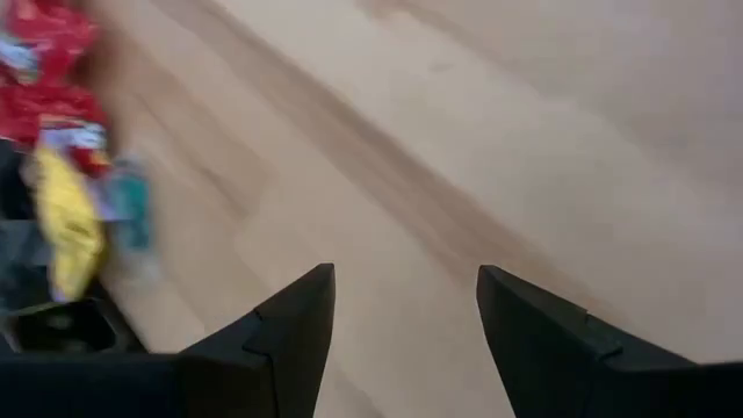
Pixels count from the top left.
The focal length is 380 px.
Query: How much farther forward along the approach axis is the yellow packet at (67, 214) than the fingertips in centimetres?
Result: 9.6 centimeters.
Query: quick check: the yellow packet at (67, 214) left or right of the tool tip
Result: Left.
